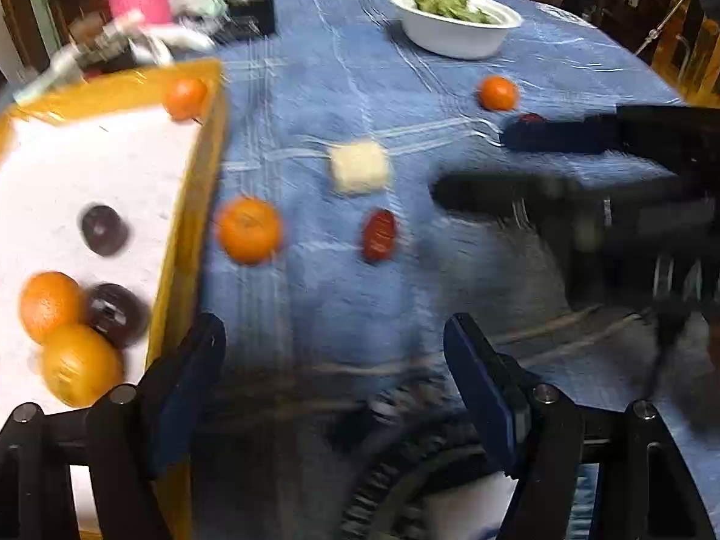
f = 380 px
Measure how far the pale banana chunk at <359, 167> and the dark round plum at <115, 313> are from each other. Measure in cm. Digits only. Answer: 14.4
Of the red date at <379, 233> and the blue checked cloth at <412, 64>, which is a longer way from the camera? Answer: blue checked cloth
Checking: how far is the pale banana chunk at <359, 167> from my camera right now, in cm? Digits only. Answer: 20.4
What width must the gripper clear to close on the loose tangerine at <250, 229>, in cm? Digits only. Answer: 3.4
